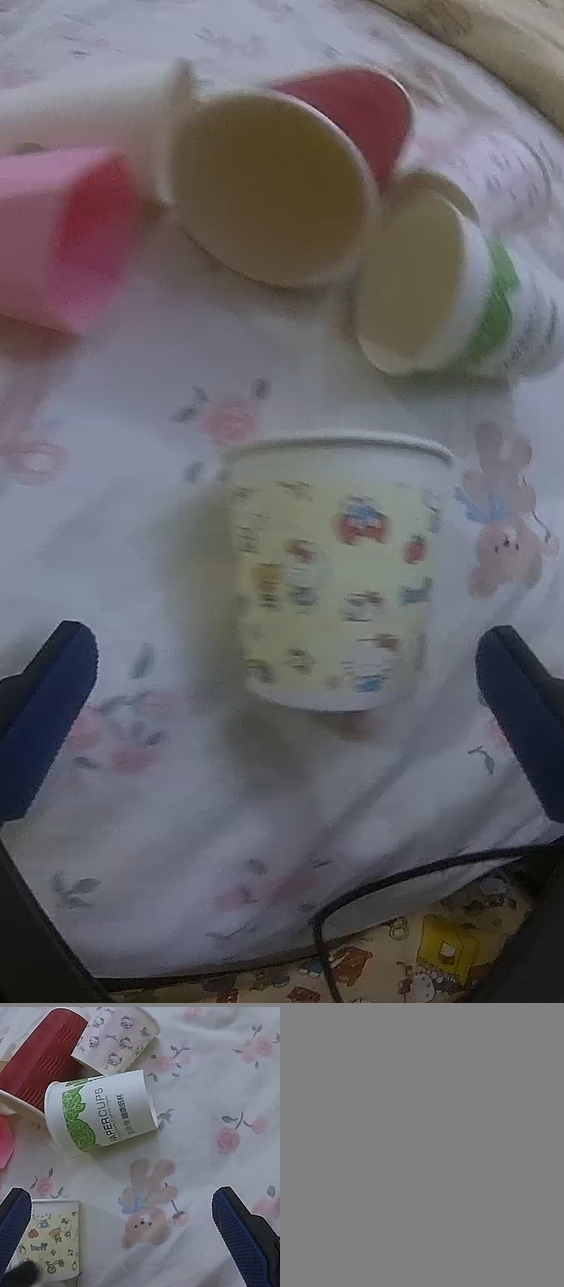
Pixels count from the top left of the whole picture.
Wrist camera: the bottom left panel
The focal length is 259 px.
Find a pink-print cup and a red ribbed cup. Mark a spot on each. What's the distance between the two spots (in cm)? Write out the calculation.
Pink-print cup: at (119, 1035), depth: about 22.3 cm
Red ribbed cup: at (44, 1068), depth: about 24.2 cm
Offset across the image: about 7.8 cm
Depth offset = 24.2 - 22.3 = 1.9 cm
Distance = sqrt(offset across the image^2 + depth offset^2) = sqrt(7.8^2 + 1.9^2) = 8.0 cm
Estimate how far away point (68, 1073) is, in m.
0.259
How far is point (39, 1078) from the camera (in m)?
0.238
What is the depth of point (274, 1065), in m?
0.192
